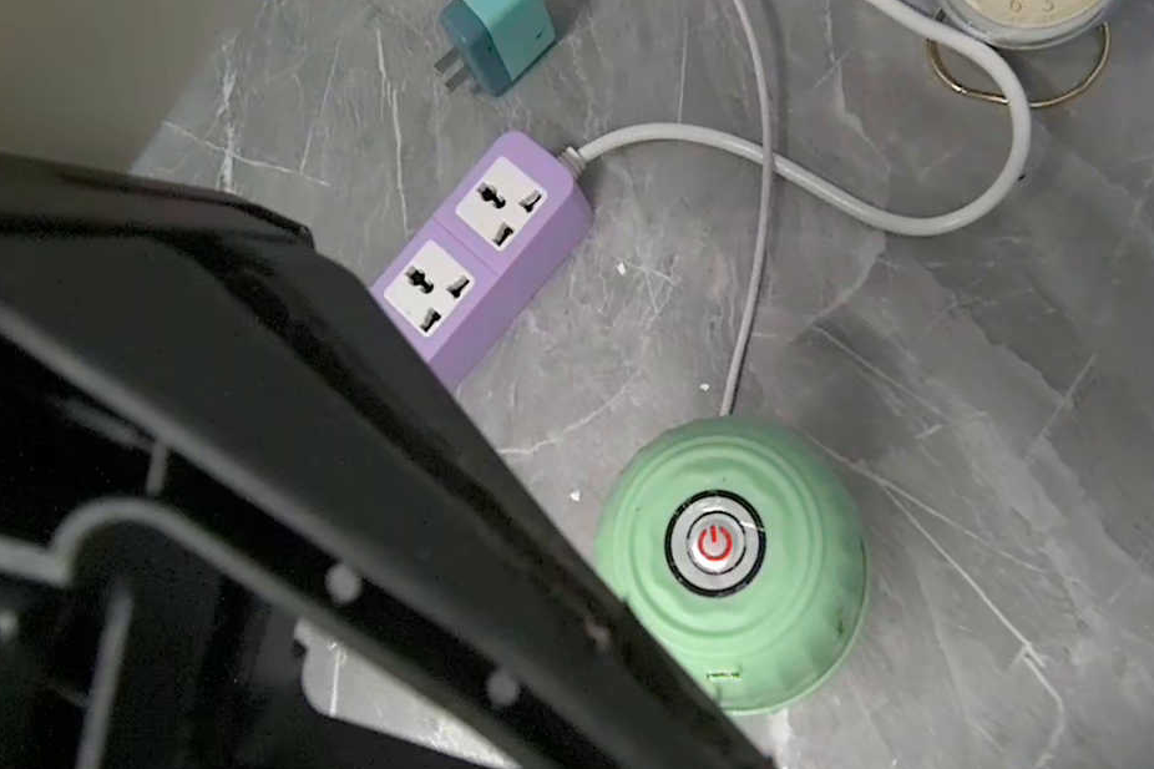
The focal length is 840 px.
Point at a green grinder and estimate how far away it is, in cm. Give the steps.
Pixel: (727, 530)
Endpoints: (648, 446), (839, 665)
Span in the image = √((839 - 648)² + (665 - 446)²) = 291 px
Physical span ≈ 8.3 cm
Depth = focal length × physical span / span in the image = 840 × 8.3 / 291 = 24.0 cm
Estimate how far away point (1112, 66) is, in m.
0.366
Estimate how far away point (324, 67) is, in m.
0.479
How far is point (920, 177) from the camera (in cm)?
37.5
